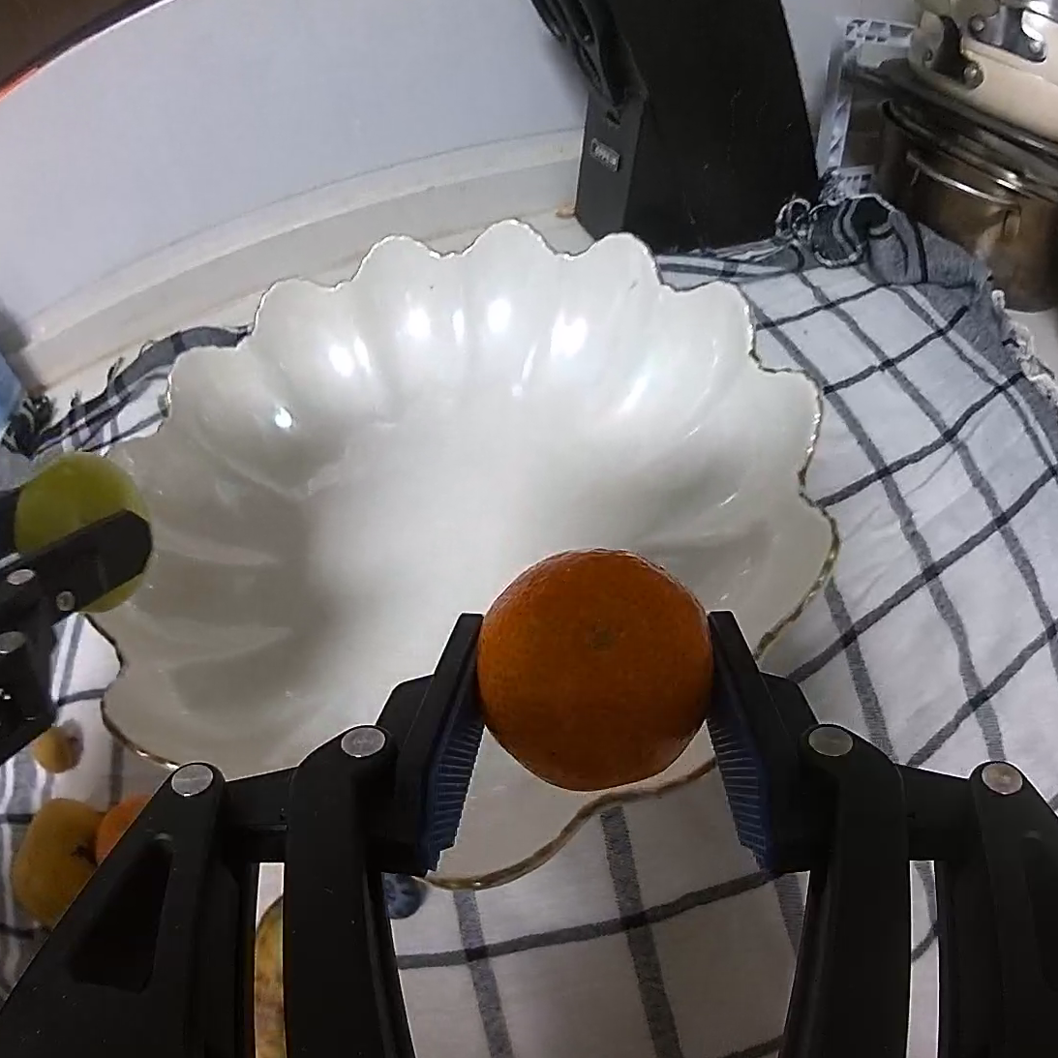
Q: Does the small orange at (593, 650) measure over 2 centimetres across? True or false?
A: true
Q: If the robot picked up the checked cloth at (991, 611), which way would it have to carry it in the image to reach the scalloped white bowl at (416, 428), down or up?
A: up
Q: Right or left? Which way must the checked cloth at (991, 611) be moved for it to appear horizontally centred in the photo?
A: left
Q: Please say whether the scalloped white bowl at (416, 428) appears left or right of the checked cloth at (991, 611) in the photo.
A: left
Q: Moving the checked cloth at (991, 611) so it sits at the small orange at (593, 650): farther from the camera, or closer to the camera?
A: closer
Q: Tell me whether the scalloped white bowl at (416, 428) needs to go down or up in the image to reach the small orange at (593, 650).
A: down
